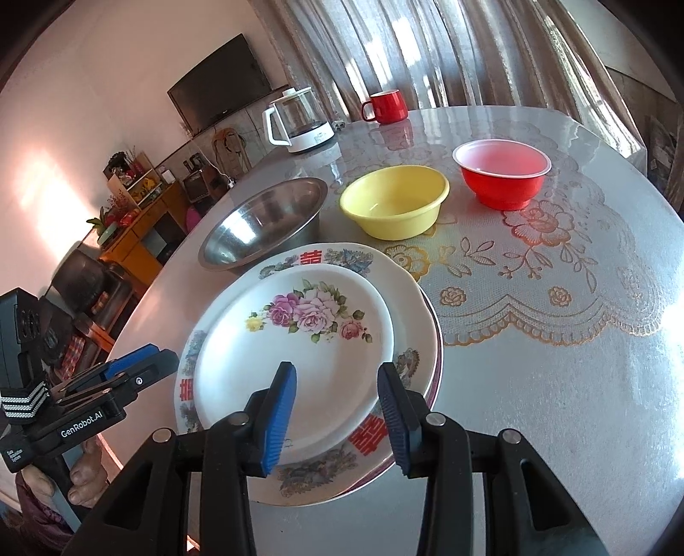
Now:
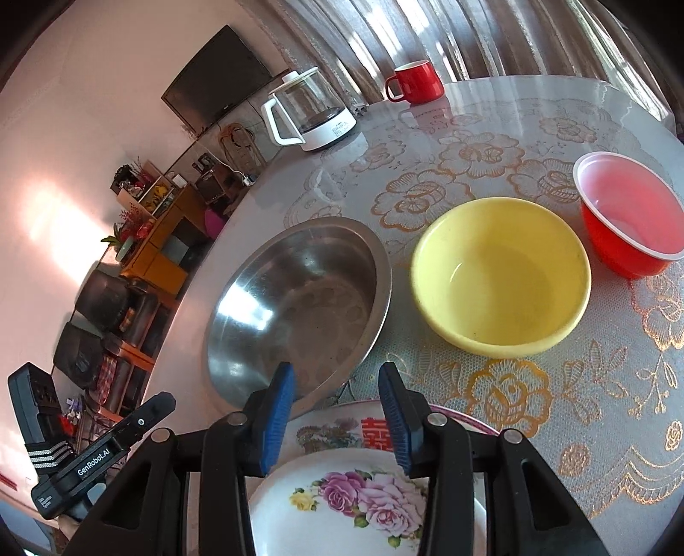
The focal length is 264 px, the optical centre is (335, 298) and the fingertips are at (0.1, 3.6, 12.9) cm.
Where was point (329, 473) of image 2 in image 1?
[276, 297]
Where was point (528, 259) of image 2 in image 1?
[422, 201]
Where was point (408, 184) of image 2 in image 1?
[358, 172]
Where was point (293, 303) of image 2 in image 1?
[269, 233]
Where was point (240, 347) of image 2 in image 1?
[232, 246]
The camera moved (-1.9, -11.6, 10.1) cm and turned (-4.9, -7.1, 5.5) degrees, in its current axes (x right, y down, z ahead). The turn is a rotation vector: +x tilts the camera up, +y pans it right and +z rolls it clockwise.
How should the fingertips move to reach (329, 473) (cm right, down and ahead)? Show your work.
In image 1: (276, 297)
Lens distortion: too large to triangulate
Depth by eye: about 12.5 cm
Right of the camera: about -0.3 cm
Down from the camera: about 9.9 cm
From the fingertips = (right, down, depth) - fingertips = (-0.3, 9.9, 12.5) - (0.1, 3.6, 12.9) = (-0.4, 6.3, -0.4) cm
If I closed now, would that point be between the fingertips? no
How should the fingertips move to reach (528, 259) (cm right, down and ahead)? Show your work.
In image 1: (422, 201)
Lens distortion: too large to triangulate
Depth by eye: about 14.8 cm
Right of the camera: about 13.6 cm
Down from the camera: about -2.7 cm
From the fingertips = (right, down, depth) - fingertips = (13.6, -2.7, 14.8) - (0.1, 3.6, 12.9) = (13.5, -6.3, 1.9) cm
If I closed now, would that point be between the fingertips? no
